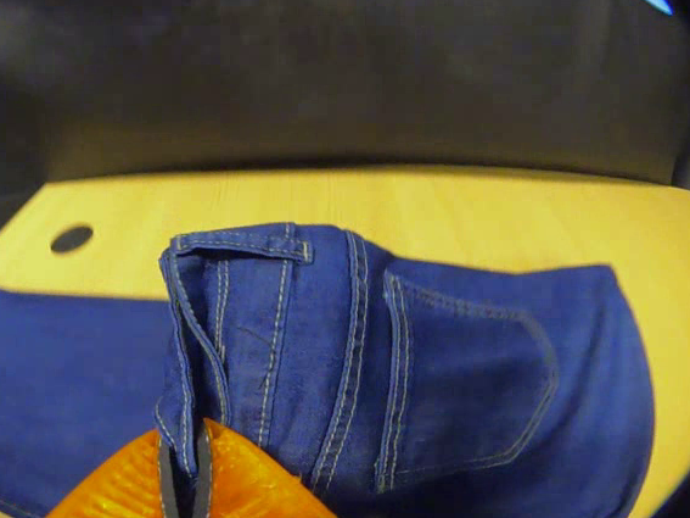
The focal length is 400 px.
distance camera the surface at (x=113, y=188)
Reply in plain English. The depth of the surface at (x=113, y=188) is 41.7 centimeters.
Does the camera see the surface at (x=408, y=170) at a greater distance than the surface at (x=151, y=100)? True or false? true
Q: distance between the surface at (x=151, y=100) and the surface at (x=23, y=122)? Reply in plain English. Measured in 3D, the distance from the surface at (x=151, y=100) to the surface at (x=23, y=122) is 17.3 centimeters.
